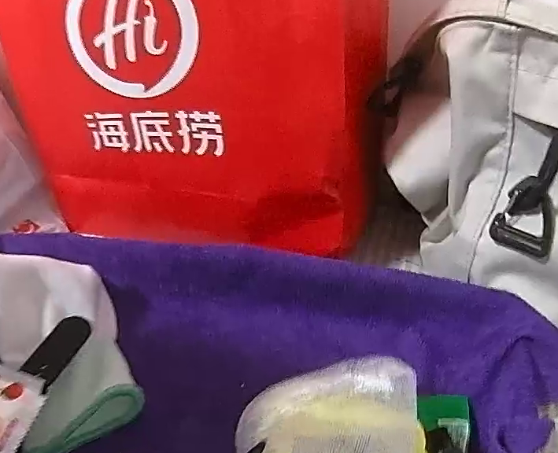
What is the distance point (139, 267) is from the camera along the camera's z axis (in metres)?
0.279

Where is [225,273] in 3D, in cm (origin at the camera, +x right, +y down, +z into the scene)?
(-3.0, 2.6, 26.9)

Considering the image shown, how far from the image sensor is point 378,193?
345mm

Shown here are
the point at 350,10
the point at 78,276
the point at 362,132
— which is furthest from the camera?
the point at 362,132

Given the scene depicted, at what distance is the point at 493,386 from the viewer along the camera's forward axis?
7.86 inches

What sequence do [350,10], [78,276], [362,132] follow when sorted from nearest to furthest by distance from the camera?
1. [350,10]
2. [78,276]
3. [362,132]

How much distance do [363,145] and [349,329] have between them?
108mm

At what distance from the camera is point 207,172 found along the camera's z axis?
0.281 meters

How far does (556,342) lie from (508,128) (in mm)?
108

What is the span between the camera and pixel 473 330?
0.755 ft

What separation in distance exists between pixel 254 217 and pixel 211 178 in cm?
3.4

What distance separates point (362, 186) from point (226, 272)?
0.099 metres

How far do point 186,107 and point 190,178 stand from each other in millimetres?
46

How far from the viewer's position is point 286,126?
250 millimetres

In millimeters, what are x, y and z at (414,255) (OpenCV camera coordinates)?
(90, 17, 317)

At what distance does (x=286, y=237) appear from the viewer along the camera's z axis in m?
0.290

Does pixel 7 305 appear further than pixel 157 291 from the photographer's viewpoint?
No

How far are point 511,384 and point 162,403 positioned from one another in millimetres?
169

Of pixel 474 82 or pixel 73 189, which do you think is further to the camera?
pixel 73 189

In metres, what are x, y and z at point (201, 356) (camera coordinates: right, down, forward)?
(-0.041, 0.068, 0.247)

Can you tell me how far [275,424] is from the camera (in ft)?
0.602

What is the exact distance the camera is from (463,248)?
249 mm

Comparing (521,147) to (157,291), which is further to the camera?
(157,291)
